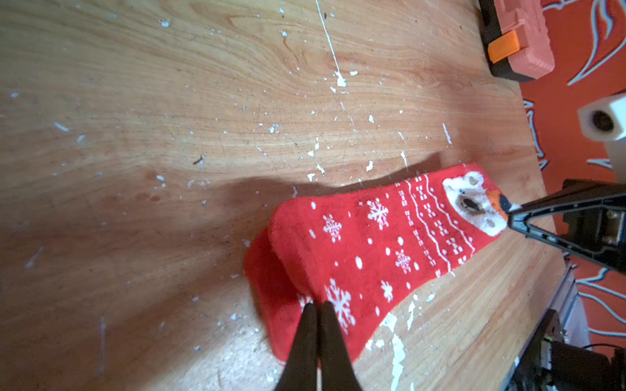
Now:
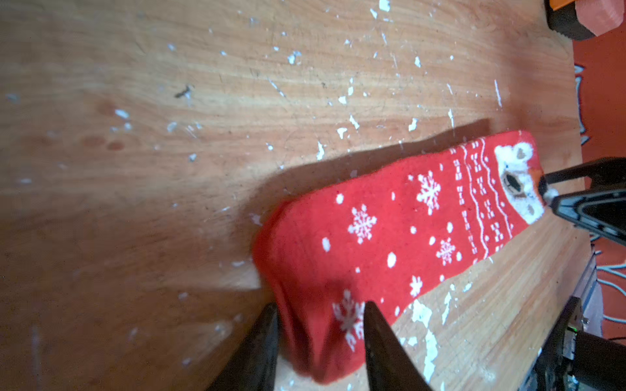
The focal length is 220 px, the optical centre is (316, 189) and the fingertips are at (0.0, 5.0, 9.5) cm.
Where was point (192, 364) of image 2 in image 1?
[201, 350]
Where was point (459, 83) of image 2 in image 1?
[409, 130]
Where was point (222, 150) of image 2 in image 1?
[223, 196]
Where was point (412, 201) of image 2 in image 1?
[365, 218]
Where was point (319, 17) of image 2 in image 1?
[291, 99]
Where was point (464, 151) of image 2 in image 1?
[408, 184]
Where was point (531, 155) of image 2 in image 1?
[483, 181]
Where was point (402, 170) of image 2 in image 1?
[353, 198]
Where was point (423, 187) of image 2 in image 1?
[372, 209]
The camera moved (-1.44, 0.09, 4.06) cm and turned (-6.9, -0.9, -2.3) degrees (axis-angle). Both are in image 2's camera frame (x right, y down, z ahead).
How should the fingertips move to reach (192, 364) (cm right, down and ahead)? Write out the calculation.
In image 1: (201, 350)
Lens distortion: small
Corrected for the turn = (201, 350) rotated by (6.9, 0.9, 2.3) degrees = (208, 307)
Shift in y = 307 − 364 = -57 px
Pixels from centre = 307 − 189 = 118 px
Depth = (focal length × move down − pixels from centre × move ahead) / shift = (220 × 0.09 − 118 × 4.06) / (-57) = (19.8 − 479.08) / (-57) = -459.28 / (-57) = 8.1 cm
Right of the camera ≈ -4.6 cm
Down from the camera ≈ 6.0 cm
Offset = (right, down, depth) − fingertips = (-4.6, 6.0, 8.1) − (0.0, 5.0, 9.5) = (-4.6, 1.0, -1.4) cm
Between the fingers? maybe
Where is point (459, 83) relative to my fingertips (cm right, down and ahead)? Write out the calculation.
In image 1: (409, 130)
Lens distortion: small
Corrected for the turn = (409, 130) rotated by (6.9, 0.9, 2.3) degrees = (420, 104)
Shift in x = 420 − 459 = -39 px
Pixels from centre = 420 − 316 = 104 px
Depth = (focal length × move right − pixels from centre × move ahead) / shift = (220 × (-1.44) − 104 × 4.06) / (-39) = (-316.8 − 422.24) / (-39) = -739.04 / (-39) = 18.9 cm
Right of the camera ≈ 12.3 cm
Down from the camera ≈ -8.5 cm
Offset = (right, down, depth) − fingertips = (12.3, -8.5, 18.9) − (0.0, 5.0, 9.5) = (12.3, -13.5, 9.4) cm
Between the fingers? no
